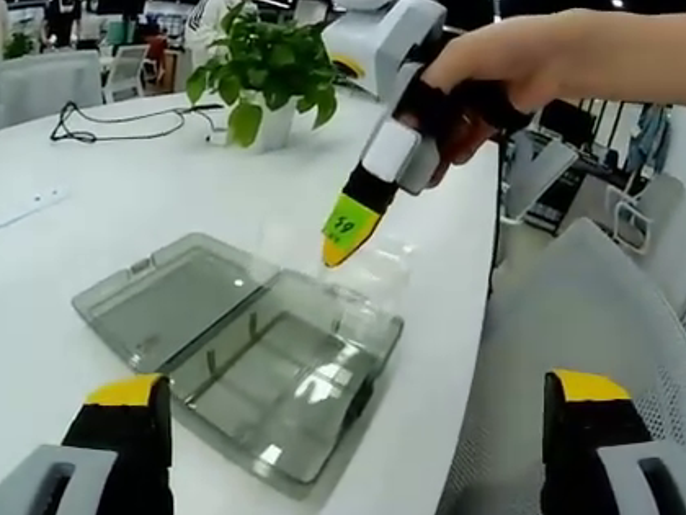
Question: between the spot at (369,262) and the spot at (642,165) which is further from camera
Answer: spot at (642,165)

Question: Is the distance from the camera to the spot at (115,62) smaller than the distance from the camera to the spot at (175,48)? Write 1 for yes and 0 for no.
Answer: 1

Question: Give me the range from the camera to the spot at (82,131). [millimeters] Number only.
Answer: 599

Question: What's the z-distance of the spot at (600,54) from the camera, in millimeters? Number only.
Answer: 140

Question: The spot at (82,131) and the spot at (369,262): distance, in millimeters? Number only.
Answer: 734

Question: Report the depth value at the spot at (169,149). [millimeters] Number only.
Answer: 601

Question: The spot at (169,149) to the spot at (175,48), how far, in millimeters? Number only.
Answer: 4265

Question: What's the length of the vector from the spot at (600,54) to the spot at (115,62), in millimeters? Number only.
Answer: 2830

